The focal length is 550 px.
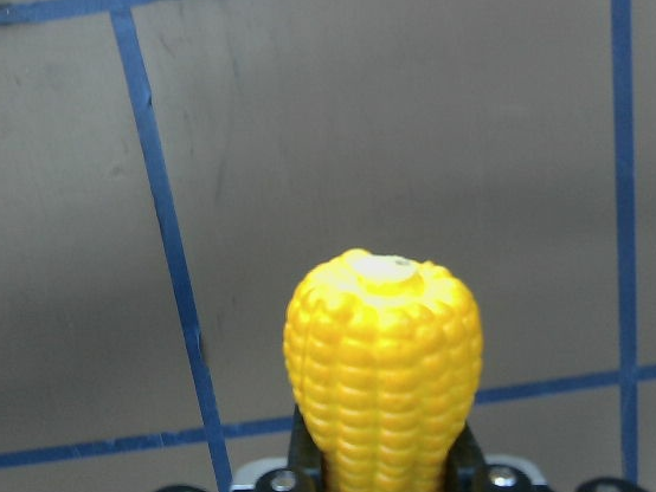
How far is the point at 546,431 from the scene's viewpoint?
311mm

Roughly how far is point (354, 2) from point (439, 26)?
4.2cm

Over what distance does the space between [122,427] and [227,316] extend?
0.301 ft

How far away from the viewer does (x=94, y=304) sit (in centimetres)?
29.5

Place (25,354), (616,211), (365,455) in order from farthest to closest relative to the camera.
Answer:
(25,354)
(616,211)
(365,455)

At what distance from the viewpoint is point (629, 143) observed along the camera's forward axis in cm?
27.2

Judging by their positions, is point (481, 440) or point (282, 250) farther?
point (481, 440)

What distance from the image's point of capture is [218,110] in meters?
0.269

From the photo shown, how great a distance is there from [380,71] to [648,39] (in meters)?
0.129

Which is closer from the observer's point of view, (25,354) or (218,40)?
(218,40)

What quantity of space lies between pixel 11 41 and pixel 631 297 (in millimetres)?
340

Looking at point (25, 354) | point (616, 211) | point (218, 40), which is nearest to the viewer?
point (218, 40)

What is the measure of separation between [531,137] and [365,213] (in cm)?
9.1

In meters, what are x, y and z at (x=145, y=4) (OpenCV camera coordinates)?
(-0.086, -0.114, 0.257)

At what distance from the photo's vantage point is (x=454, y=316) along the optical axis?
0.116m

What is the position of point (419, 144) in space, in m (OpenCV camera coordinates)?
(0.046, -0.051, 0.272)

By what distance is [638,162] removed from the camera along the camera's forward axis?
0.274 metres

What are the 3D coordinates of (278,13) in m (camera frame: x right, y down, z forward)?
(-0.023, -0.110, 0.257)

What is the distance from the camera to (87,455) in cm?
31.8

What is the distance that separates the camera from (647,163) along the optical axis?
274 millimetres

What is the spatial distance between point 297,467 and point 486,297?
19.4cm

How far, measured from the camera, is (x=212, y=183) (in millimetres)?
278

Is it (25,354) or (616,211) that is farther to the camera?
(25,354)
